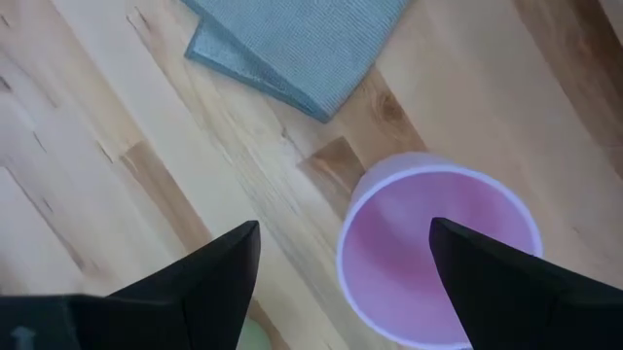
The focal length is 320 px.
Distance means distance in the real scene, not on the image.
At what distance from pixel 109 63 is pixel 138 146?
0.068m

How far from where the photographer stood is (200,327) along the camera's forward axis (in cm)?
6.4

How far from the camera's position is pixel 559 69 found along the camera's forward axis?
196mm

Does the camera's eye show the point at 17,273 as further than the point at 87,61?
Yes

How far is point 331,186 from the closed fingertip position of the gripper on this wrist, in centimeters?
12.4

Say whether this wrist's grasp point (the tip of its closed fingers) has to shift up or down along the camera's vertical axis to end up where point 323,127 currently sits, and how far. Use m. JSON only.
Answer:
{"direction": "up", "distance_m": 0.055}

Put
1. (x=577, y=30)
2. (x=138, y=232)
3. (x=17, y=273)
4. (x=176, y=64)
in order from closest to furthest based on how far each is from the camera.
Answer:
(x=577, y=30) < (x=176, y=64) < (x=138, y=232) < (x=17, y=273)

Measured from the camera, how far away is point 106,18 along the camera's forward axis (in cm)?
24.1

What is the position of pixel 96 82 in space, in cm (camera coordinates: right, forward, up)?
(-17.5, 25.1, 7.7)

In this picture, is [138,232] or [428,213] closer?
[428,213]

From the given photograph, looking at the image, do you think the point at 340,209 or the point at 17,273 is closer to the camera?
the point at 340,209

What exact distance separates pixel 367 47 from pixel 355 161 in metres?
0.077

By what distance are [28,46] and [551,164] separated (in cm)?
40.6

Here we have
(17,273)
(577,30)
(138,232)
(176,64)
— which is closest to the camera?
(577,30)

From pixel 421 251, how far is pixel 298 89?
14.0 cm

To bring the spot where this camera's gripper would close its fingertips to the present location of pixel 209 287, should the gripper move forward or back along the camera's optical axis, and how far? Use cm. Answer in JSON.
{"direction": "back", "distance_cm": 4.2}

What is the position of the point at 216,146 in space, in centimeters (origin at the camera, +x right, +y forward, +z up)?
(-7.6, 24.3, 2.5)

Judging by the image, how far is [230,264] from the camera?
3.11 inches

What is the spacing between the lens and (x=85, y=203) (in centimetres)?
27.2

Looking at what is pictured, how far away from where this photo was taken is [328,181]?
23.3cm

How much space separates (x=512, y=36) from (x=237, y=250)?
214 millimetres

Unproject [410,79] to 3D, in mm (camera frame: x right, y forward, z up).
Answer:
(64, 212, 67)

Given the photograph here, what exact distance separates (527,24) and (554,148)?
81 mm

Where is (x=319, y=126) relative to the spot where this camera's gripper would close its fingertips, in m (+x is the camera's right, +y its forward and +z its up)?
(-0.007, 0.118, 0.056)

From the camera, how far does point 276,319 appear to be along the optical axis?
25.9 cm

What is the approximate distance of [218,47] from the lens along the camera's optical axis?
22.0 centimetres

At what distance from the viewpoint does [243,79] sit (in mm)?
223
